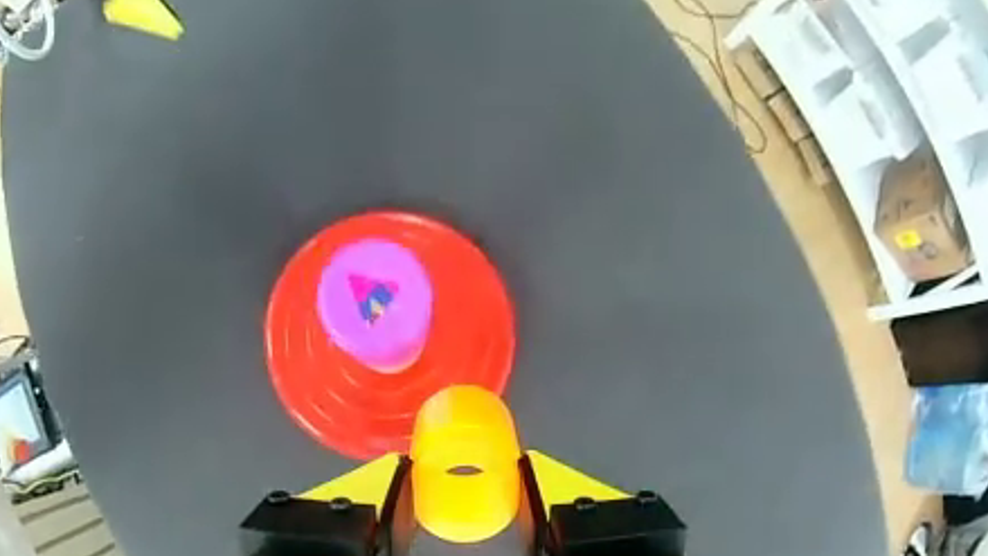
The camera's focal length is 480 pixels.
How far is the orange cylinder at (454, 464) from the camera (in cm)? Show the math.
Actual span: about 2.3 cm
Edge pixels: (412, 464), (518, 464)
Apparent span = 518 - 412 = 106 px
Depth = focal length * actual span / apparent span = 480 * 2.3 / 106 = 10.4 cm
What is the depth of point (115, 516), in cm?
26.5
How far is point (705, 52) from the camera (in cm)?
132.9
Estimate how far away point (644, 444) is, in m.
0.35
